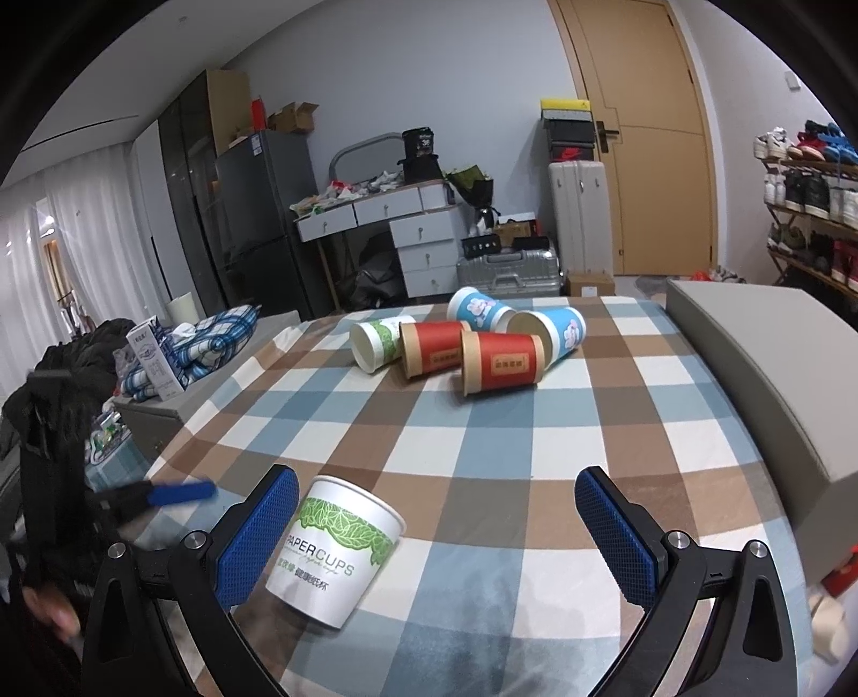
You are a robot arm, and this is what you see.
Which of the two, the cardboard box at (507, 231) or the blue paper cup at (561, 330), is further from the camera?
cardboard box
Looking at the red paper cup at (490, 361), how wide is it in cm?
5.4
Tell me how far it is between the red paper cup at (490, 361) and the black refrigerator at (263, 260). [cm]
207.6
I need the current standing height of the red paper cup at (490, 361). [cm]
6.3
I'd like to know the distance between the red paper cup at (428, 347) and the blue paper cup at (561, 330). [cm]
14.9
